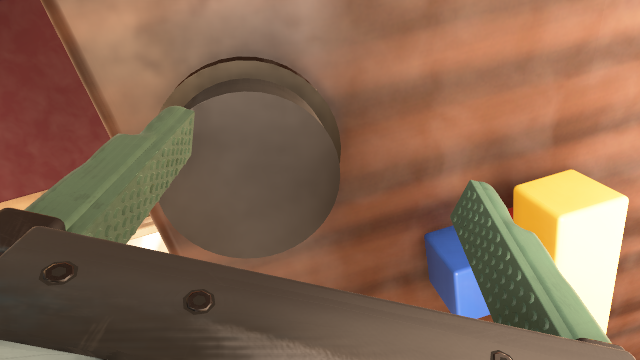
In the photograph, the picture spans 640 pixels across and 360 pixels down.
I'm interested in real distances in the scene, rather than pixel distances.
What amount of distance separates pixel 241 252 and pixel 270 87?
9.0cm

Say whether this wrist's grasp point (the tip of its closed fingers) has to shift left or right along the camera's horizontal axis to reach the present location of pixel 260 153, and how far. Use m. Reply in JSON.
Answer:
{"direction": "left", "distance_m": 0.033}

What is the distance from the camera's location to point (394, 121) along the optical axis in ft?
0.821

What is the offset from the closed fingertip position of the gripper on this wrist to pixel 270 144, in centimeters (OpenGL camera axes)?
(-2.8, 1.2, -3.1)

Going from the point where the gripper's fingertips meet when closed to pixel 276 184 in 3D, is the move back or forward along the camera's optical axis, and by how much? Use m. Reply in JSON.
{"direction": "forward", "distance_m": 0.041}

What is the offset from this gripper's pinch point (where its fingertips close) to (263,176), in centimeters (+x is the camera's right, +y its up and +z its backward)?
(-3.3, -0.4, -3.8)

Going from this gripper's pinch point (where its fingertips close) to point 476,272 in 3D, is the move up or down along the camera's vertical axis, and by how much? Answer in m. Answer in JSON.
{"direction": "down", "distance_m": 0.038}

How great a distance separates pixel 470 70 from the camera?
24.5 cm

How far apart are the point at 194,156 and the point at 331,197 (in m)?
0.073

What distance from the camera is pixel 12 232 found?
7.1cm

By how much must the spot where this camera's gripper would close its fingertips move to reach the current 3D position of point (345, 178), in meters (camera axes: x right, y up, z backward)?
(0.013, -0.004, -0.109)

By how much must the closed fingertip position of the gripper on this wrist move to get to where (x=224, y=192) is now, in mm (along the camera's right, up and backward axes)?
(-52, -12, -37)

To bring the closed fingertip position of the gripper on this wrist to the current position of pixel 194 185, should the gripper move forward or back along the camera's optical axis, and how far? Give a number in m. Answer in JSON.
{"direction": "forward", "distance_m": 0.033}

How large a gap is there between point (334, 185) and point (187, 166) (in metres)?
0.074

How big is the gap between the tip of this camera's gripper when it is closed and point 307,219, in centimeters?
6.0

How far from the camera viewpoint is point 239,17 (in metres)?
0.208

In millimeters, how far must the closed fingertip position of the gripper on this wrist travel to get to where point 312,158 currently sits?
40

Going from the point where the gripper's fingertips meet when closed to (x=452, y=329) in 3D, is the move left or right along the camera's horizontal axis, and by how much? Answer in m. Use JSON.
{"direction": "right", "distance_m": 0.019}

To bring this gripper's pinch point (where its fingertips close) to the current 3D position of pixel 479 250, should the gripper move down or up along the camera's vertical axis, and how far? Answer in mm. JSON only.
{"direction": "down", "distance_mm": 30}

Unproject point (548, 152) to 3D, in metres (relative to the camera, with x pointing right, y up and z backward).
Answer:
(0.171, 0.021, -0.283)
